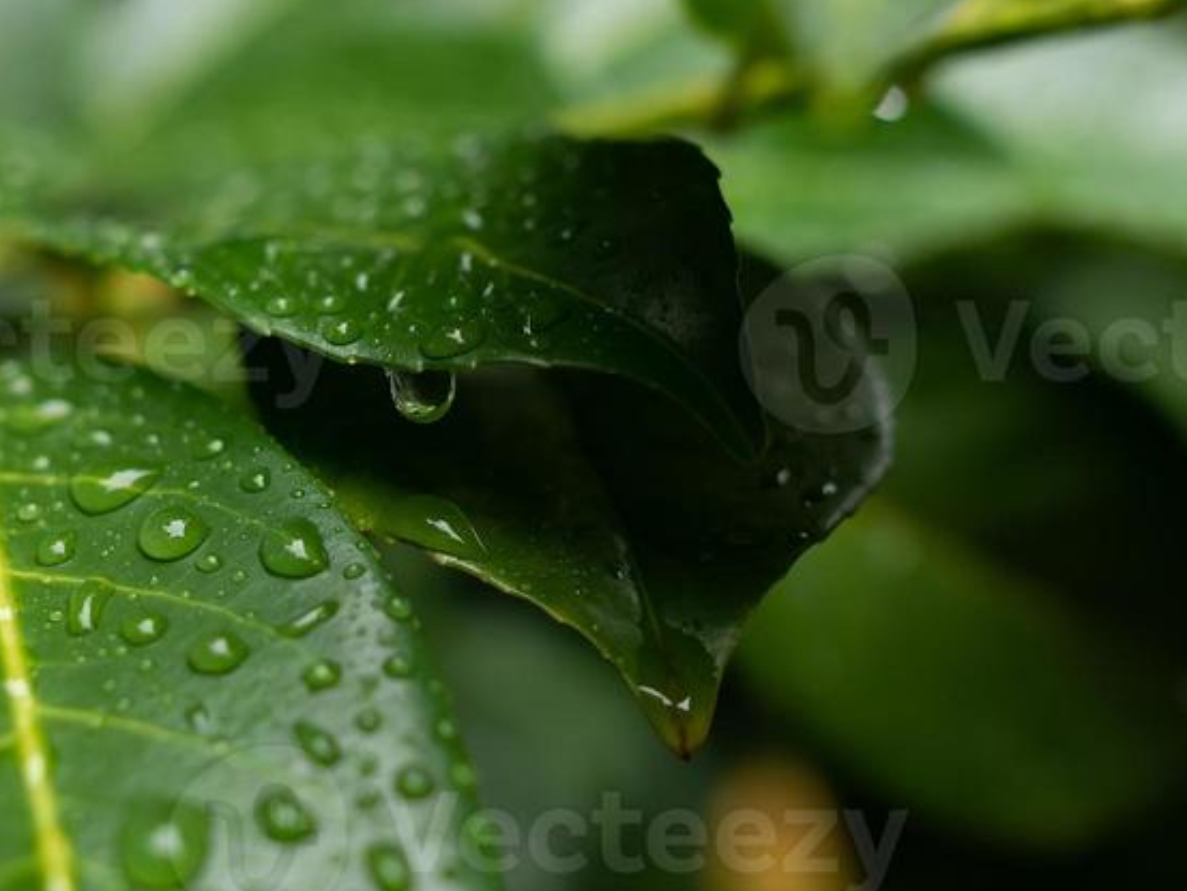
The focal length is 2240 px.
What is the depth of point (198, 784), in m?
0.152
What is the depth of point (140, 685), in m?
0.158
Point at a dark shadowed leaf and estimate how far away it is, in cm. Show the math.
Position in the image: (469, 258)
Endpoints: (33, 222), (733, 284)
Size in the image = sqrt((733 - 33)^2 + (284 - 222)^2) = 703 px
Actual size ≈ 5.6 cm
Depth = focal length * actual size / size in the image = 2240 * 5.6 / 703 = 17.8 cm
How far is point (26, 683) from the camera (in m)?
0.156
